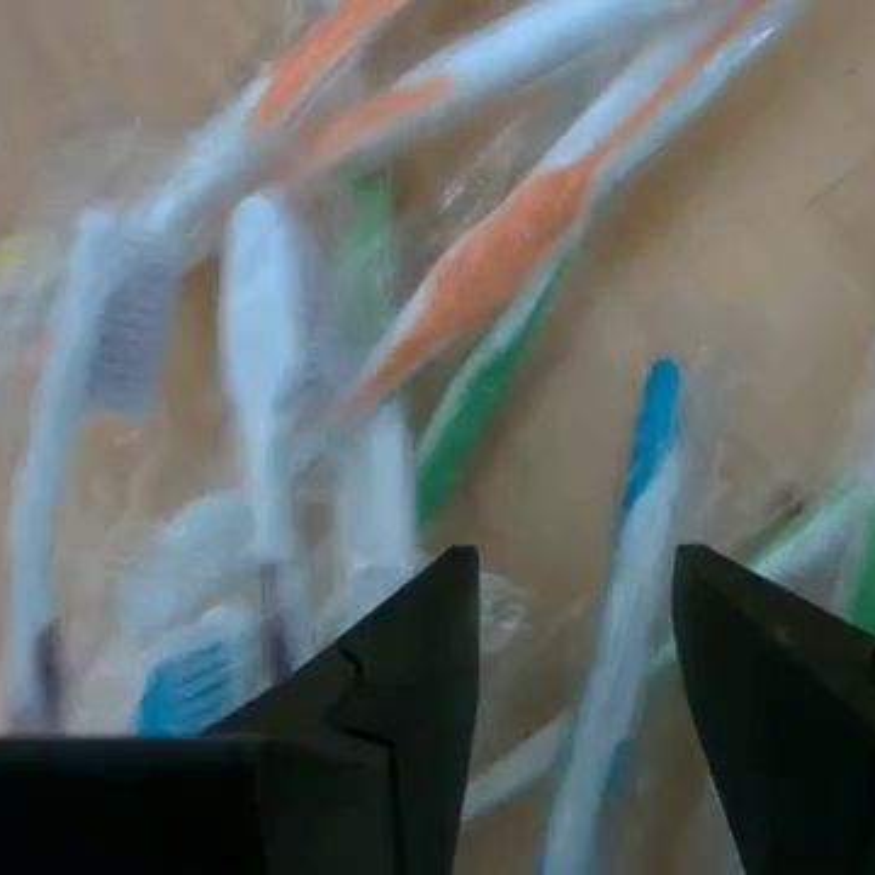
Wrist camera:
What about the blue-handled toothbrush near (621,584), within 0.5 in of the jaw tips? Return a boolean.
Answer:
false
